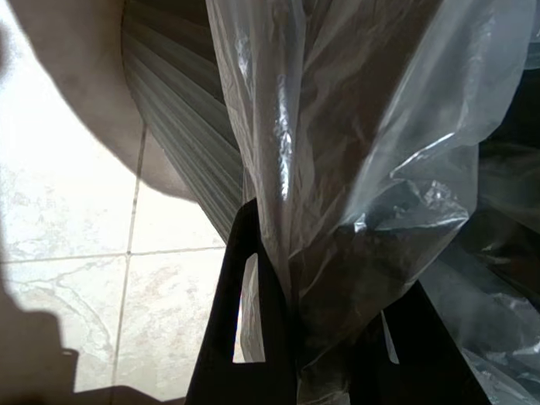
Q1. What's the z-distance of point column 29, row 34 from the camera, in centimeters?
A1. 36.6

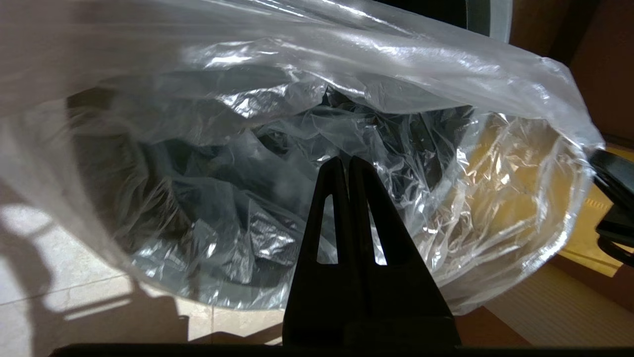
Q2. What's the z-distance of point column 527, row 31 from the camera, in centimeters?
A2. 67.8

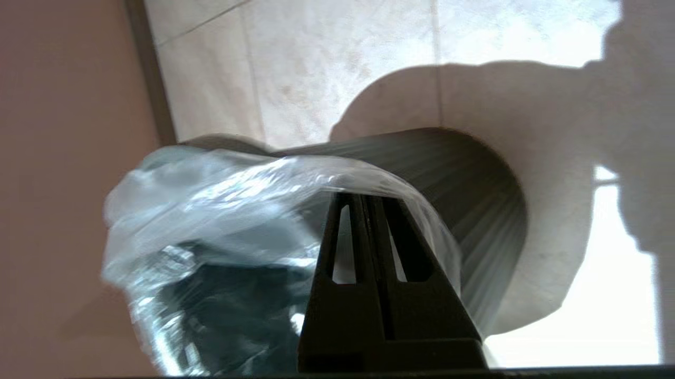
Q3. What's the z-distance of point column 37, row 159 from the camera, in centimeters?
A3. 60.1

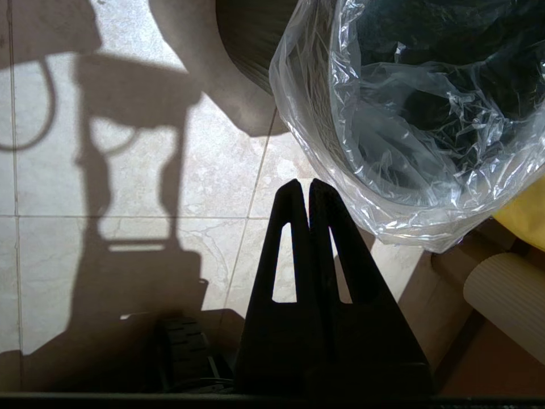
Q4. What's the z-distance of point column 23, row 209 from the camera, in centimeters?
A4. 44.4

